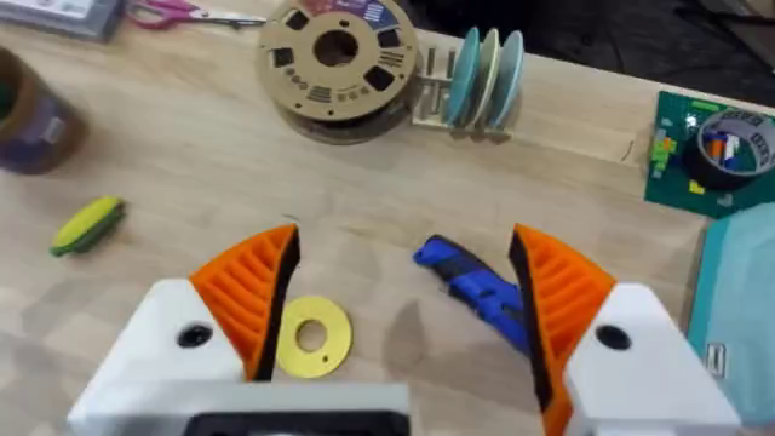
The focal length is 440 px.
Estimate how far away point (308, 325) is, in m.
0.51
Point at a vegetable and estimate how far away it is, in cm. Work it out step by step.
Position in the image: (89, 227)
Endpoints: (76, 213), (98, 240)
Apparent size = sqrt((98 - 76)**2 + (240 - 213)**2) = 35 px
True size ~ 4.0 cm
Depth = focal length * true size / apparent size = 440 * 4.0 / 35 = 50.3 cm
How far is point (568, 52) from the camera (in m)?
1.58
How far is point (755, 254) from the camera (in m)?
0.46
